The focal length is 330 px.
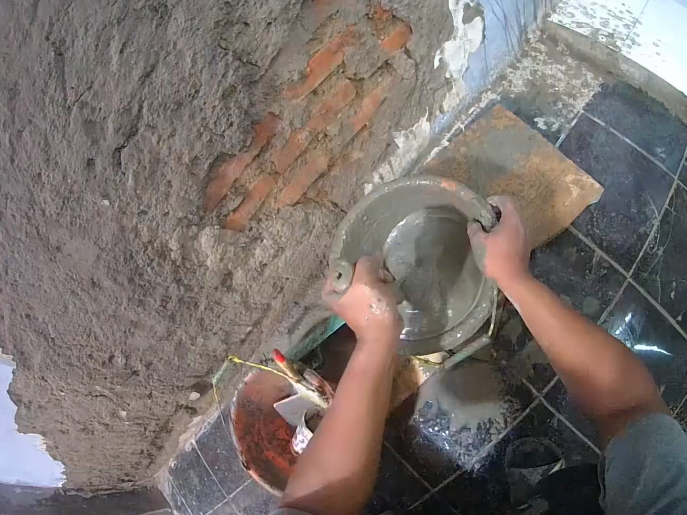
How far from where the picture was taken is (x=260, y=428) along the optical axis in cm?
62.2

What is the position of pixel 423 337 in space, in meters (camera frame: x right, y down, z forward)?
(0.118, 0.121, 0.465)

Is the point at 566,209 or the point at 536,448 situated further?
the point at 566,209

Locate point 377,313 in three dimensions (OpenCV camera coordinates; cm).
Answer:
(3.7, 6.1, 35.1)

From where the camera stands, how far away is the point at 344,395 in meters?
0.348

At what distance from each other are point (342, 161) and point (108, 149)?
44.4cm

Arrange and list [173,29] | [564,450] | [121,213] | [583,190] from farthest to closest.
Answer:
1. [583,190]
2. [564,450]
3. [121,213]
4. [173,29]

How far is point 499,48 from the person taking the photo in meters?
0.626

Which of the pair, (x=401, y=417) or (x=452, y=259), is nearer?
(x=452, y=259)

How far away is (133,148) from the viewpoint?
34.0cm

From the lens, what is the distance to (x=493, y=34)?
58.0 centimetres

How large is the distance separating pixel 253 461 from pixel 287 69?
2.357ft

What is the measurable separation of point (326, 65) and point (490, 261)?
39.3 centimetres

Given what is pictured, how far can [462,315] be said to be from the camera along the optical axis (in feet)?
1.472

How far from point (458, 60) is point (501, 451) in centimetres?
83.2

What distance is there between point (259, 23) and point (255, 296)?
541 millimetres

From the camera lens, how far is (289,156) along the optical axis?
541 mm

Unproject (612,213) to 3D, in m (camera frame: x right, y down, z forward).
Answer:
(0.563, -0.090, 0.505)

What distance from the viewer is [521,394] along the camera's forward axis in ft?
1.708

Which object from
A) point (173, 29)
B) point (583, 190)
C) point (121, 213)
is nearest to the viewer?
point (173, 29)

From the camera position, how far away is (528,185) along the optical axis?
61.2 cm

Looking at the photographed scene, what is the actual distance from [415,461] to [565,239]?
0.559m

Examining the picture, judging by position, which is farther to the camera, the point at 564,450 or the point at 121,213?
the point at 564,450
